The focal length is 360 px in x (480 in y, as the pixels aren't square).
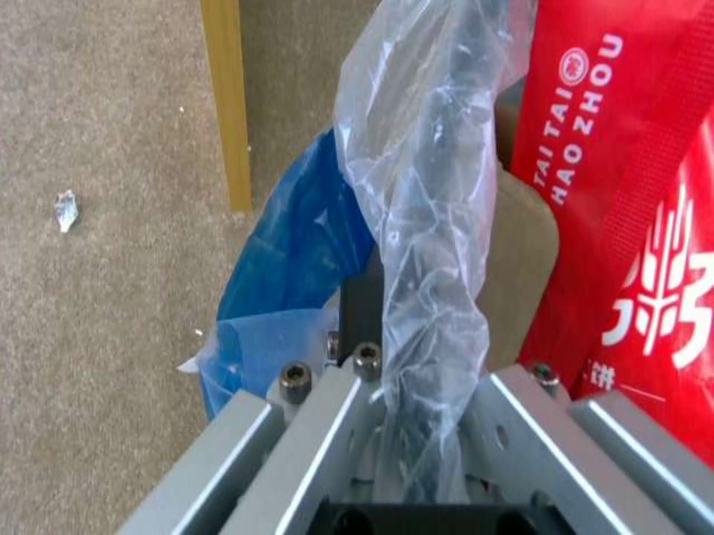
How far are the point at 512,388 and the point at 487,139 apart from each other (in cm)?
5.0

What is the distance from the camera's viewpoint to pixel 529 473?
7.5 cm

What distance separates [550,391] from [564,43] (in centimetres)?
7.3

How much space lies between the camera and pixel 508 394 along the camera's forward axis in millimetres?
82

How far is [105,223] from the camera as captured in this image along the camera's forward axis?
39.5 cm

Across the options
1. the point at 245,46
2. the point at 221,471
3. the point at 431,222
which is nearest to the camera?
the point at 221,471

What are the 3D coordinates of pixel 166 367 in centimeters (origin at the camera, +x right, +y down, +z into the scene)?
(-19.2, 7.5, 36.7)

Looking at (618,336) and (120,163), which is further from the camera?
(120,163)

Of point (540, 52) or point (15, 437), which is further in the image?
point (15, 437)

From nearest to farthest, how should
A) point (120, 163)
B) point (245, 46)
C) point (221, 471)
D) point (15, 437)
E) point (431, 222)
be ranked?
1. point (221, 471)
2. point (431, 222)
3. point (15, 437)
4. point (120, 163)
5. point (245, 46)

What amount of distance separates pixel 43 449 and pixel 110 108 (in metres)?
0.29

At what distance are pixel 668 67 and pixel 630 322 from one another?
2.06 inches

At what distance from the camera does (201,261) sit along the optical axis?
1.326 ft

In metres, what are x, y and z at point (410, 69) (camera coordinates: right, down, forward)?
(0.015, -0.042, 0.103)

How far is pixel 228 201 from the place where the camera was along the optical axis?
43.2cm

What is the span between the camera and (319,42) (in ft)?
1.74

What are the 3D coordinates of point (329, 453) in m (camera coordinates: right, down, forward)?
(-0.005, 0.028, 0.073)

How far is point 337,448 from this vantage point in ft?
0.25

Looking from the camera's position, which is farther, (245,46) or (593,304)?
(245,46)

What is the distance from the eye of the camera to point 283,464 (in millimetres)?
68

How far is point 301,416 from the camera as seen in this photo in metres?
0.08

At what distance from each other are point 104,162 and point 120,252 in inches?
3.53

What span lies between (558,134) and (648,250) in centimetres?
3.5
